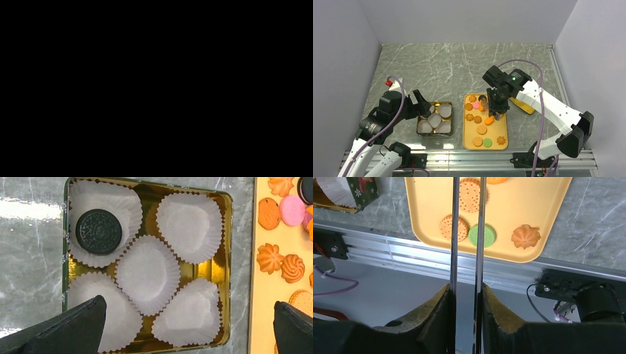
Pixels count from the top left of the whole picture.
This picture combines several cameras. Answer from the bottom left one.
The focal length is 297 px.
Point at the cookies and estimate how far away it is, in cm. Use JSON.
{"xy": [292, 268], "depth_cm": 42.1}
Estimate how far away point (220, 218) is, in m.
0.344
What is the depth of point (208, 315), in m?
0.358
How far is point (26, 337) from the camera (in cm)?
9.2
